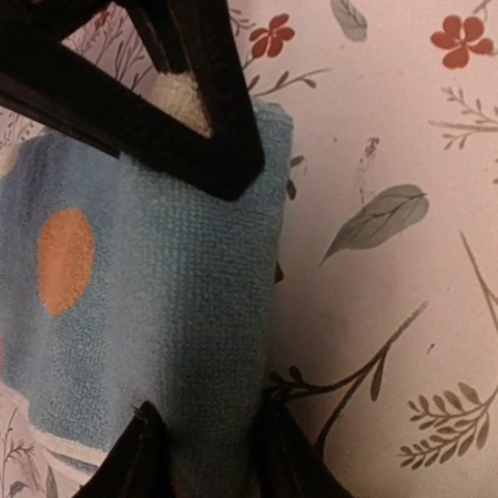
1. Does the robot need to move its hand up or down, as its camera sees things, to point at the towel located at x=123, y=287?
up
2. Relative to the gripper, how far over to the left or right is the towel located at x=123, y=287 in centimeters?
2.2 to the left
3. what depth is the towel located at x=123, y=287 at
(Unit: centimeters)
9.1
